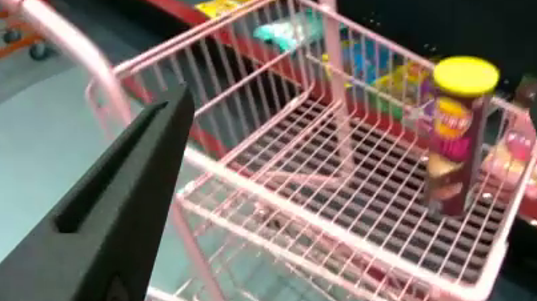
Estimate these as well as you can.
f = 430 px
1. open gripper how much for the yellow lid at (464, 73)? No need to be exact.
0.07 m
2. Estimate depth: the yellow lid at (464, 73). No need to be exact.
0.48 m
